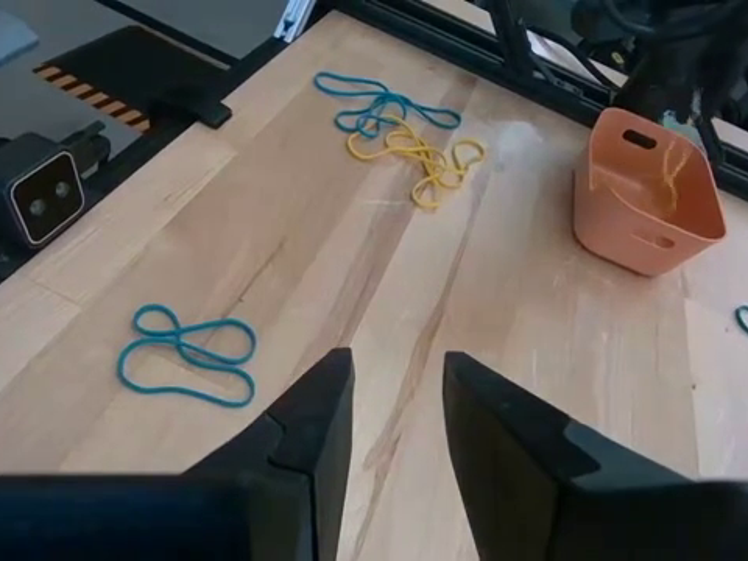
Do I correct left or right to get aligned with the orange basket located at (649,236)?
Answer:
right
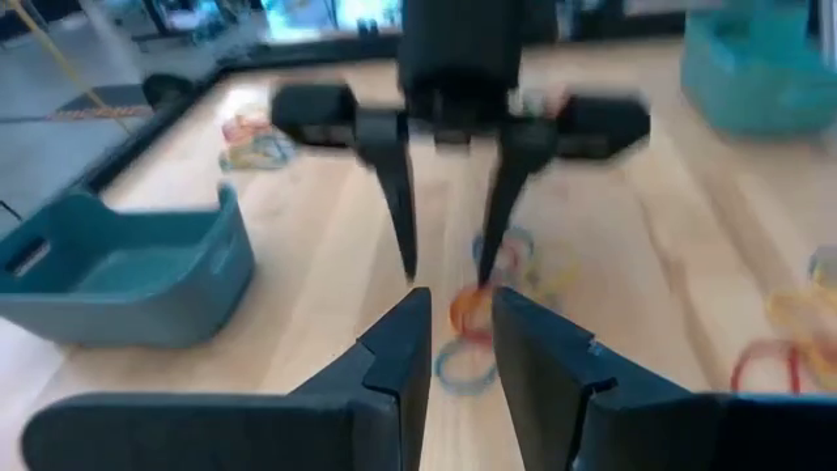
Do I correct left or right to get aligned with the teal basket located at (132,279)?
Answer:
left
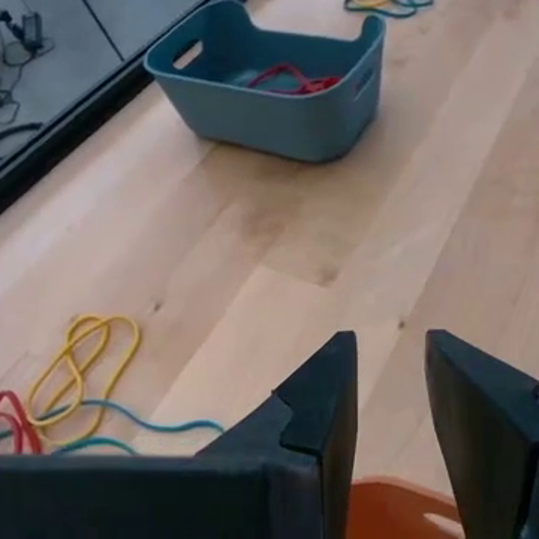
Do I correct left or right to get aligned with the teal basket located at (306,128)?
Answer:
left
